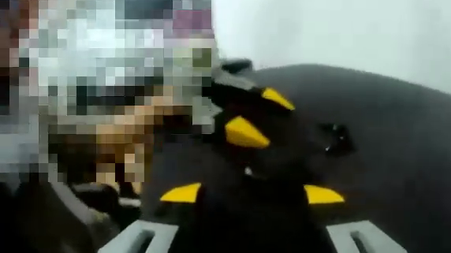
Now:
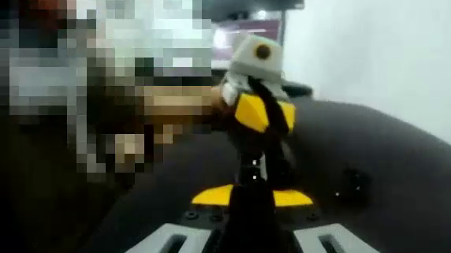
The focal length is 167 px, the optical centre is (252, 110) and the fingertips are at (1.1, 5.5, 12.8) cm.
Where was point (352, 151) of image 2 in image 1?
[316, 107]
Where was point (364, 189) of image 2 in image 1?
[346, 136]
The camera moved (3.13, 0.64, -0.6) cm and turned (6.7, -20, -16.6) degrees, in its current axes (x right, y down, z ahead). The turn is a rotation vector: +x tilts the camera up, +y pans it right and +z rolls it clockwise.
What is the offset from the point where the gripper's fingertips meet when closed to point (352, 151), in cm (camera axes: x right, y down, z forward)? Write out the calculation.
In image 1: (316, 107)
Lens distortion: too large to triangulate
Depth by eye ≈ 22.4 cm
Right of the camera ≈ 15.7 cm
Down from the camera ≈ 6.5 cm
From the fingertips = (right, down, depth) - fingertips = (15.7, 6.5, 22.4) - (1.1, 5.5, 12.8) = (14.6, 1.0, 9.6) cm
Would closing now pinch that exact spot? no
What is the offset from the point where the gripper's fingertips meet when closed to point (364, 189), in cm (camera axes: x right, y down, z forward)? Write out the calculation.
In image 1: (346, 136)
Lens distortion: too large to triangulate
Depth by eye ≈ 13.4 cm
Right of the camera ≈ 12.0 cm
Down from the camera ≈ 8.5 cm
From the fingertips = (right, down, depth) - fingertips = (12.0, 8.5, 13.4) - (1.1, 5.5, 12.8) = (10.9, 3.0, 0.6) cm
Would closing now pinch that exact spot? no
